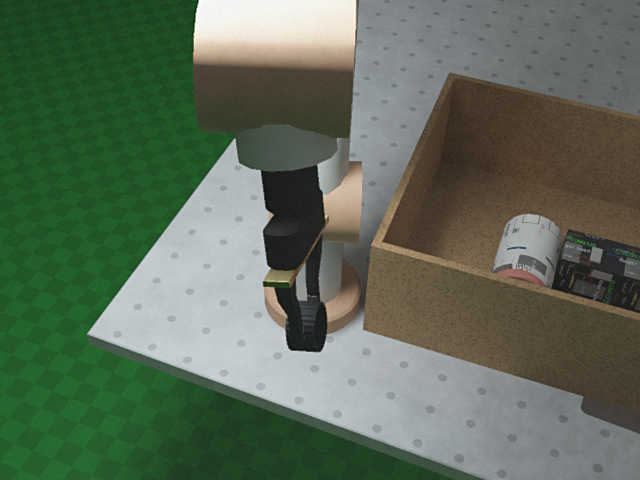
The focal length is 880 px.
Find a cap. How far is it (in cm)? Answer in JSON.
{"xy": [309, 327], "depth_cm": 74.7}
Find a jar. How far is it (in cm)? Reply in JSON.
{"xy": [529, 250], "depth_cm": 122.4}
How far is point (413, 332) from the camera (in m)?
1.195
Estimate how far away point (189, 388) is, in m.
2.146
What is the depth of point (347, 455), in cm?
203.1
